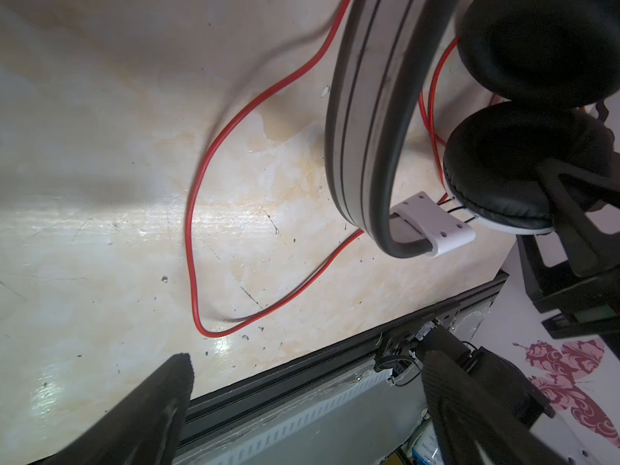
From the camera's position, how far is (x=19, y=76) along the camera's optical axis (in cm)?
8.9

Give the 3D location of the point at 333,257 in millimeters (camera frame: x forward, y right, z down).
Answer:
(230, 21, 20)

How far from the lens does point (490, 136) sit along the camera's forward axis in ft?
0.654

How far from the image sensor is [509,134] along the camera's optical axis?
199 millimetres

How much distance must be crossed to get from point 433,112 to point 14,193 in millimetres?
262

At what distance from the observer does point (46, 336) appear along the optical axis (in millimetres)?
136

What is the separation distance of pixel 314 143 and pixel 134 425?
15.1 cm

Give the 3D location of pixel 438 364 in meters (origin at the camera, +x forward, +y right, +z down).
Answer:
(0.088, 0.042, 0.040)

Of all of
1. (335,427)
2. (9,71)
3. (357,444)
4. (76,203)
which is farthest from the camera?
(357,444)

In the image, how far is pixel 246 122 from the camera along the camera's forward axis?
0.140 meters

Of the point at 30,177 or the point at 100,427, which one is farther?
the point at 30,177

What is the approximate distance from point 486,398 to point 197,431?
0.255 m

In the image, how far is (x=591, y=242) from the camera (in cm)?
14.9

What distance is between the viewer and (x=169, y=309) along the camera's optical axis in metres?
0.167

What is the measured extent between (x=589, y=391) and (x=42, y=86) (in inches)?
32.41

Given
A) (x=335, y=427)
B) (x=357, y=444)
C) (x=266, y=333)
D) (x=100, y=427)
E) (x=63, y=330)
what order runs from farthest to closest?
(x=357, y=444) → (x=335, y=427) → (x=266, y=333) → (x=63, y=330) → (x=100, y=427)

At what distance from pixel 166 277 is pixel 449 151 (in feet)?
0.694

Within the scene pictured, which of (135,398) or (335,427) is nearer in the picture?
(135,398)

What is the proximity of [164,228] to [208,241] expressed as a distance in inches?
1.02

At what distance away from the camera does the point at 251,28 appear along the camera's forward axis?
0.121 metres

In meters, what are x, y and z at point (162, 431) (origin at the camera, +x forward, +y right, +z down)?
(0.080, -0.044, 0.056)

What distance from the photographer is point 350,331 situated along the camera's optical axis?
1.035 feet

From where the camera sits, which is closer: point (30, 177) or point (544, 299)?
point (30, 177)
